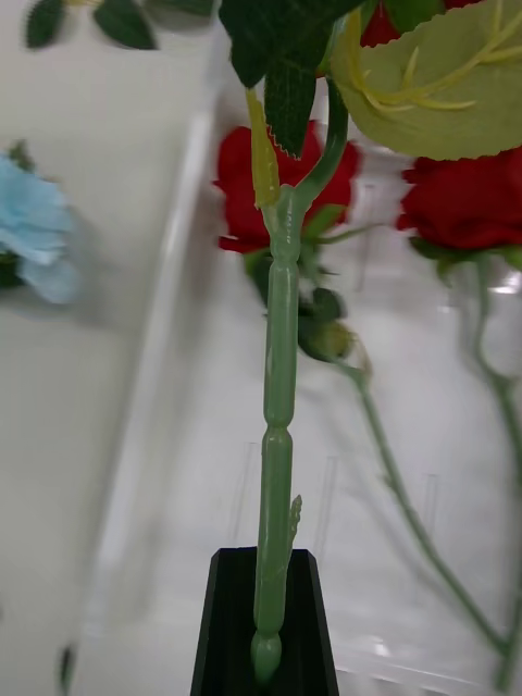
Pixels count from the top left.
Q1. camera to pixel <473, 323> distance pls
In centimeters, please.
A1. 26 centimeters

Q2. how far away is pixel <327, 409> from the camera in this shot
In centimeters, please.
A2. 26 centimeters

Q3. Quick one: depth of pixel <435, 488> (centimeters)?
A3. 25 centimeters

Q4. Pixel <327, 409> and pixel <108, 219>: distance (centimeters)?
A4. 20 centimeters

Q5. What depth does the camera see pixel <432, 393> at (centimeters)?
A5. 26 centimeters

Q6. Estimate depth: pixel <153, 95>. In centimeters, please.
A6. 31 centimeters

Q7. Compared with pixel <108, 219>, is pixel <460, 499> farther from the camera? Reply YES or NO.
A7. NO

